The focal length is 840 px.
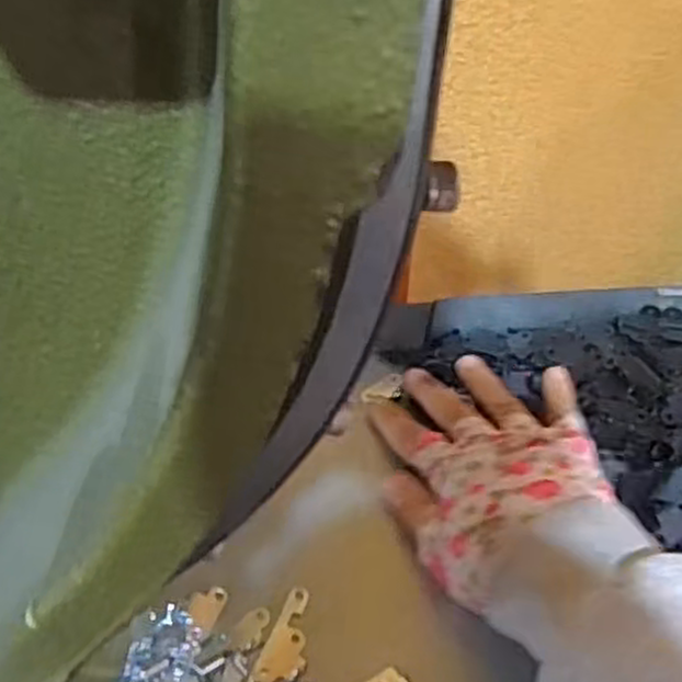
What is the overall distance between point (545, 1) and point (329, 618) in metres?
0.990

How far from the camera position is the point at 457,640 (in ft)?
1.305

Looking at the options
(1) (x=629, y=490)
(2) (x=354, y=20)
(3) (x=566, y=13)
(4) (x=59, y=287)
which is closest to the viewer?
(2) (x=354, y=20)

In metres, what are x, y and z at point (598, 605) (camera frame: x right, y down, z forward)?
(0.094, 0.097, 0.322)

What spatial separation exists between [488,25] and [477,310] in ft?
2.415

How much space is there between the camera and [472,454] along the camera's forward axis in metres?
0.421

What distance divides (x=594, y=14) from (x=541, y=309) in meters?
0.810

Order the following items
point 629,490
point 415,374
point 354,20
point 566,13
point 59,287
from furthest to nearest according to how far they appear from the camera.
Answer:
1. point 566,13
2. point 415,374
3. point 629,490
4. point 59,287
5. point 354,20

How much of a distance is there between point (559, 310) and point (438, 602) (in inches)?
8.41

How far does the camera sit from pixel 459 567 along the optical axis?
39.4 cm

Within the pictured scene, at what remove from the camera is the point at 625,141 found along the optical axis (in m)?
1.355

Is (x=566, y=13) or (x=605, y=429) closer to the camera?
(x=605, y=429)

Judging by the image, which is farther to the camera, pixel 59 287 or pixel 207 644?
pixel 207 644

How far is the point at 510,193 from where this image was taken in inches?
53.17

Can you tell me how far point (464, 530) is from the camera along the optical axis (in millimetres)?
390

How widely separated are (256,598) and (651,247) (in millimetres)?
1291

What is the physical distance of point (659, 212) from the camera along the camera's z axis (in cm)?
146.7

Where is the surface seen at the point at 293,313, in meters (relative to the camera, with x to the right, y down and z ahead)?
(-0.005, -0.003, 0.094)

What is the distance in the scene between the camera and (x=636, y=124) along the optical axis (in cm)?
133.7

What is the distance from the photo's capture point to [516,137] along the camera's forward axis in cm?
127.9

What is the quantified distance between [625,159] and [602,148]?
0.175 ft

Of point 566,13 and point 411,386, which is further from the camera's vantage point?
point 566,13

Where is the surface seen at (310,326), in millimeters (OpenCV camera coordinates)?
(-3, -2, 95)
